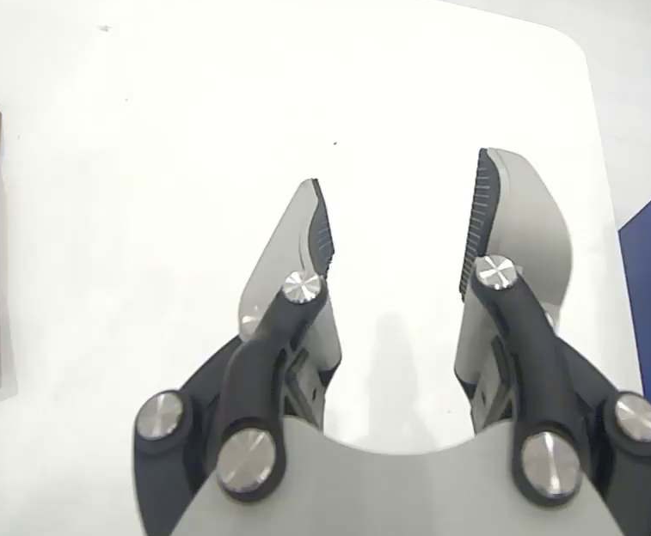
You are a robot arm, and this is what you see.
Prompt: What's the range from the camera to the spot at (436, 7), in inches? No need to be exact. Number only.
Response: 16

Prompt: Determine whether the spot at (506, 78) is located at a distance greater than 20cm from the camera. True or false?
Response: true

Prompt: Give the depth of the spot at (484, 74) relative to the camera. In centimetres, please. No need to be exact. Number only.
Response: 36

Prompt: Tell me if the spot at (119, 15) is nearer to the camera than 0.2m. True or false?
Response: false

